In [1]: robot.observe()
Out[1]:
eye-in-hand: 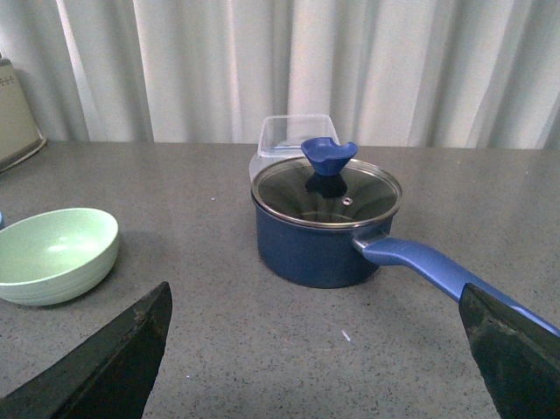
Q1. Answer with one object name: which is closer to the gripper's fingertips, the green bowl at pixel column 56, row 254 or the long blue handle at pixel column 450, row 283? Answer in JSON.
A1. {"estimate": "long blue handle"}

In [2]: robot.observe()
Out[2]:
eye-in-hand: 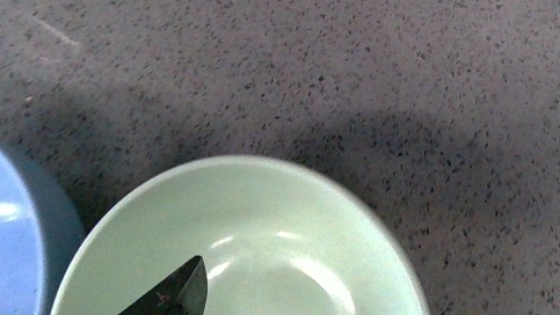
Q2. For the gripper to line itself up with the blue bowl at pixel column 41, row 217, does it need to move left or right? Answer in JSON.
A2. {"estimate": "left"}

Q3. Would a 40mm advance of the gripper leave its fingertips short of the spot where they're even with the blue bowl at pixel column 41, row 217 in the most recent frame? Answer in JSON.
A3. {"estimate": true}

